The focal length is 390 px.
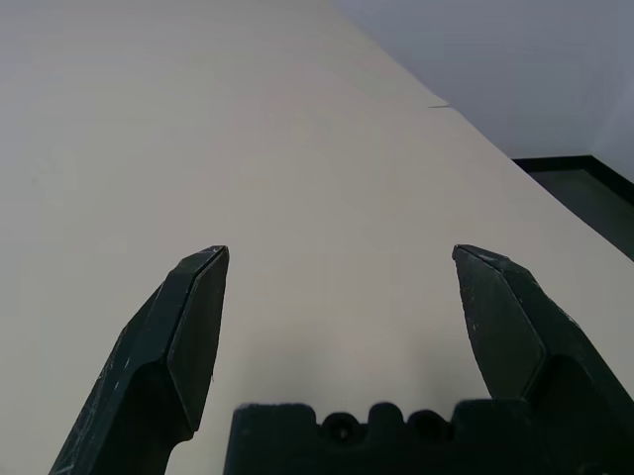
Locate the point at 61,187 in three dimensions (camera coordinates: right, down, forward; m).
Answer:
(-0.172, -0.034, 0.268)

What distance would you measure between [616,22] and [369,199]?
55.17 inches

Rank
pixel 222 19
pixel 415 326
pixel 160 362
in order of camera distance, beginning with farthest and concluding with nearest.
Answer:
pixel 222 19
pixel 415 326
pixel 160 362

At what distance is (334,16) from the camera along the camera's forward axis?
2.348ft

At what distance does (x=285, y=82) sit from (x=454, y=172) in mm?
236

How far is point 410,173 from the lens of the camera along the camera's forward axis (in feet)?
0.996

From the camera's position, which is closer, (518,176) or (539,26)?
(518,176)

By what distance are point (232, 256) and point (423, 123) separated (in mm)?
252

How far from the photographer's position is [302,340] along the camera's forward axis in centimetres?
18.3

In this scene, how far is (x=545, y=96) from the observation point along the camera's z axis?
1.331 meters

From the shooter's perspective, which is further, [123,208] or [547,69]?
[547,69]

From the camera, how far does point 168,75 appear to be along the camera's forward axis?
0.448m

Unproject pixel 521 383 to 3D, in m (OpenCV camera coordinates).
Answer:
(0.044, 0.031, 0.081)

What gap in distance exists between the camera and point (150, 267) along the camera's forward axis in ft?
0.701

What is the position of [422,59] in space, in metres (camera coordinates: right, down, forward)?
(0.316, -0.502, 1.103)

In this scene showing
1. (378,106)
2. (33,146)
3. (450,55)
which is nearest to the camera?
(33,146)

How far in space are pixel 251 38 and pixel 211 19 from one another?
122mm

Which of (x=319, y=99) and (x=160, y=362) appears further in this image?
(x=319, y=99)

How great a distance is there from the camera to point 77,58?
0.484 metres

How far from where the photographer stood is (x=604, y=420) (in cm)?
6.5

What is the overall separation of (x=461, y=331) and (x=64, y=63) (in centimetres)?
52.6

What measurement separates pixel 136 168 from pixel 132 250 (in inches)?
3.71

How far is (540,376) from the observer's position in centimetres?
7.6
